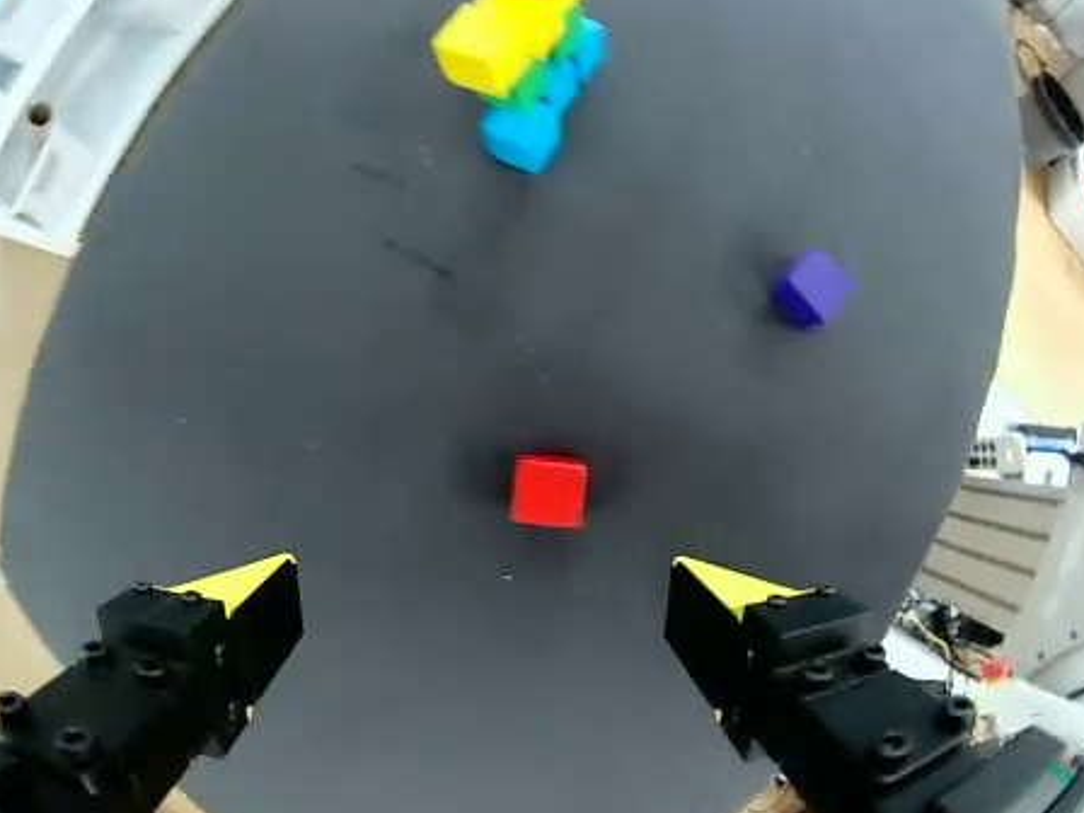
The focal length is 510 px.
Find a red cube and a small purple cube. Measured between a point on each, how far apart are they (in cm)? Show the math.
Red cube: pixel (550, 482), depth ≈ 22.8 cm
Small purple cube: pixel (814, 289), depth ≈ 21.0 cm
Difference across the image ≈ 16.1 cm
Depth difference = 22.8 - 21.0 = 1.8 cm
Total distance = sqrt(difference across the image^2 + depth difference^2) = sqrt(16.1^2 + 1.8^2) = 16.2 cm
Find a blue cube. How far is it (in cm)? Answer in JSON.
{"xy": [523, 136], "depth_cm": 24.5}
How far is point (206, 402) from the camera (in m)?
0.296
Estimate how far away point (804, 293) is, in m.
0.211
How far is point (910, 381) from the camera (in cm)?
22.1
